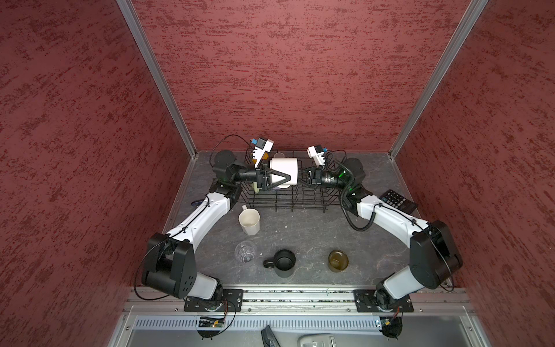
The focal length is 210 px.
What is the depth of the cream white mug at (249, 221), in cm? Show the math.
Actual size ~ 10.4 cm
Edge pixels: (249, 208), (249, 234)
Size in the image = 234 - 208 = 26 px
Distance from the camera = focal length * actual size / size in the image = 210 * 10.4 / 26 = 84.0 cm
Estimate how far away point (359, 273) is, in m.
0.822
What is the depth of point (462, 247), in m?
0.794
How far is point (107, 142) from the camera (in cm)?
66.7
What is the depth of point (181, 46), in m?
0.830
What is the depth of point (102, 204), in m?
0.647
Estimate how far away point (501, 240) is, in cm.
65.1
